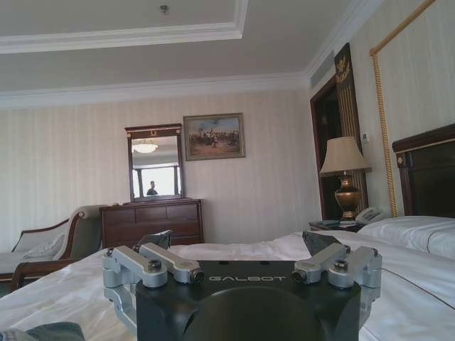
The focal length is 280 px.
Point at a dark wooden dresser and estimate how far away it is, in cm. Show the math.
Position in the image: (126, 222)
Opposite edges: (102, 226), (202, 220)
Apparent span = √((202 − 102)² + (226 − 220)²) = 100 px
Actual span ≈ 110.2 cm
Depth = focal length × actual span ÷ apparent span = 280 × 110.2 ÷ 100 = 308.6 cm
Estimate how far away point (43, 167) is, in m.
3.558
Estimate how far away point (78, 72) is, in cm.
318.7
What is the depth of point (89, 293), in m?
0.898
